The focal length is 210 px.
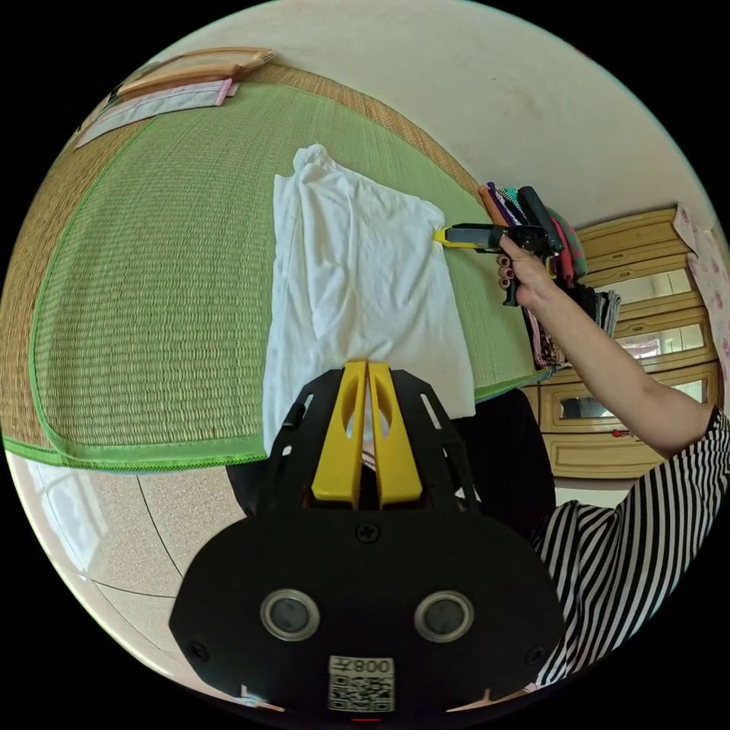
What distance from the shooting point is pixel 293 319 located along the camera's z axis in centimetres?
24.3

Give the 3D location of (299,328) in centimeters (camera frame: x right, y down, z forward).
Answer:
(-8.0, -4.9, 24.5)

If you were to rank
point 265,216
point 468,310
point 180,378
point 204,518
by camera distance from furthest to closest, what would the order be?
point 204,518 > point 468,310 > point 265,216 > point 180,378

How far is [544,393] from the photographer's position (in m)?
1.722

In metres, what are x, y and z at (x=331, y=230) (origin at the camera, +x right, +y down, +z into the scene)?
(-0.056, -0.222, 0.296)

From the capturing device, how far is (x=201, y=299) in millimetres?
194

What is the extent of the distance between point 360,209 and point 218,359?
36.2 cm

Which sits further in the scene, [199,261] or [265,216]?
[265,216]

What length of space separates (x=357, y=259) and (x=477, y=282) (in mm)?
490

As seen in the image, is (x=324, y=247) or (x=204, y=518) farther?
(x=204, y=518)

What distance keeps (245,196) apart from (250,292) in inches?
6.94

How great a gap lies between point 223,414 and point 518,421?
83.0cm

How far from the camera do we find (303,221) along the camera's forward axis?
0.271 metres

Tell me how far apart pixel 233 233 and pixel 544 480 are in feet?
3.206

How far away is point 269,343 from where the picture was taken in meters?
0.232

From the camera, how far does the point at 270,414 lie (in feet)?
0.699

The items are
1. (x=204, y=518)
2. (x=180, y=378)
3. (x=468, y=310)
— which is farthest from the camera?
(x=204, y=518)

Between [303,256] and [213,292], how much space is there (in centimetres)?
12.7

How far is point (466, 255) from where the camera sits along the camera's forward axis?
593 mm

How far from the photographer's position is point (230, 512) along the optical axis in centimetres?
72.8

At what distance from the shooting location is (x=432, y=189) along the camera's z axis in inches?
22.19

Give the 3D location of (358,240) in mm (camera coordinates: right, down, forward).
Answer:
(-14, -217, 322)
